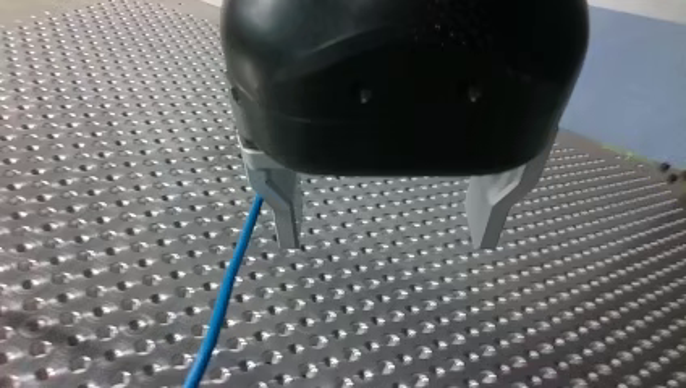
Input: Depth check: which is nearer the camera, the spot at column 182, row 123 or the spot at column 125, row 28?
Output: spot at column 182, row 123
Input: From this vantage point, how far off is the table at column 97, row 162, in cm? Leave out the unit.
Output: 34.7
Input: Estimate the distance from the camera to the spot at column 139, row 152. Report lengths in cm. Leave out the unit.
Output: 37.2
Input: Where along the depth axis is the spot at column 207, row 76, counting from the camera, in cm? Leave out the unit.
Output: 49.8
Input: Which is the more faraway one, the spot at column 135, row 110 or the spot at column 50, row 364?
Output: spot at column 135, row 110
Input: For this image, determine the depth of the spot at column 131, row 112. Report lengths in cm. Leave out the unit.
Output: 40.9
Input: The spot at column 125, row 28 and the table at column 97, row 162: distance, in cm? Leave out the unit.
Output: 26.0
